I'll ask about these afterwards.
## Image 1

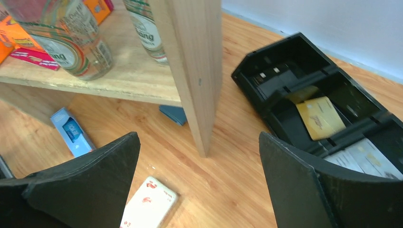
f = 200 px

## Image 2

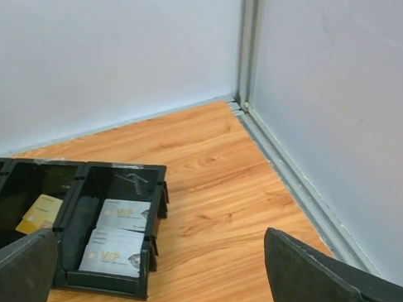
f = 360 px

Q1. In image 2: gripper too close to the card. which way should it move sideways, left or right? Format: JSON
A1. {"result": "right"}

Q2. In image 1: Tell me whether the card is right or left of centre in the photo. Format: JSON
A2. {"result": "right"}

